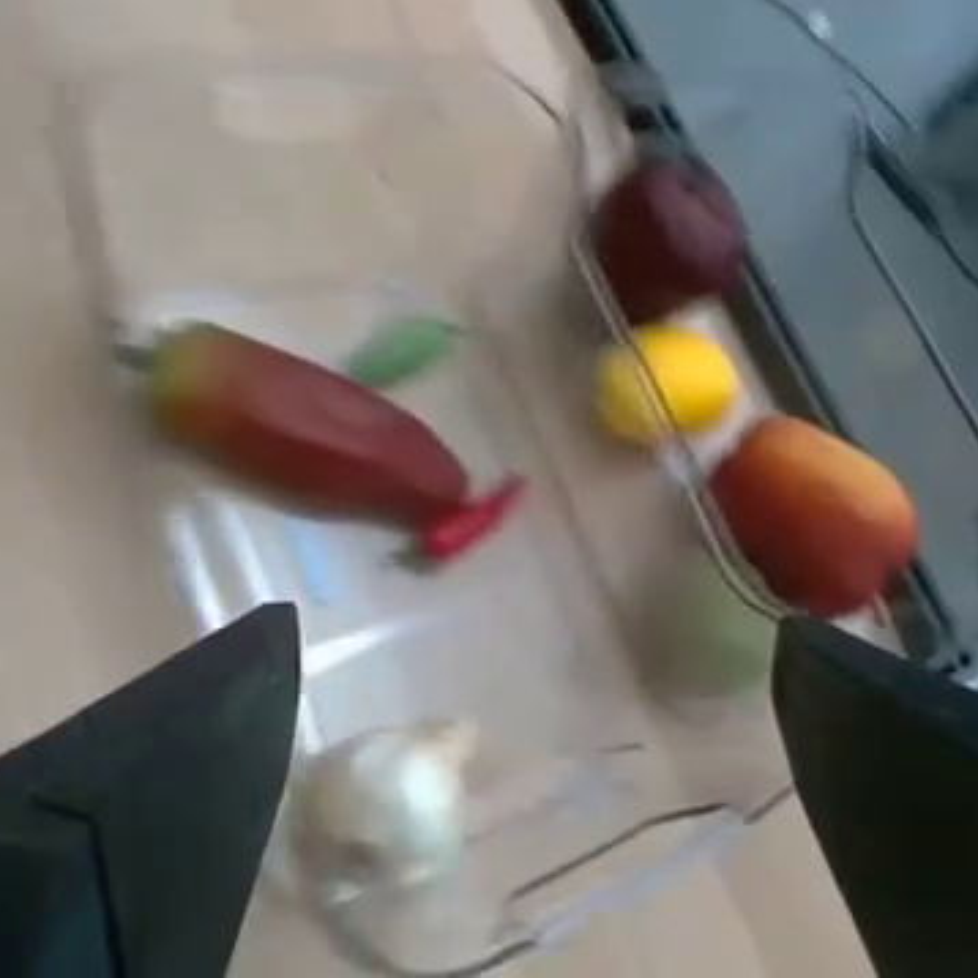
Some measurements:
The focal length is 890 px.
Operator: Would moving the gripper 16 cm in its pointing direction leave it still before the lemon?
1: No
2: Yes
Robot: 2
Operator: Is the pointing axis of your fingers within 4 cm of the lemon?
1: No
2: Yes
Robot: 1
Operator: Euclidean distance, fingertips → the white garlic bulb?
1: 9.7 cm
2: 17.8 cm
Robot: 2
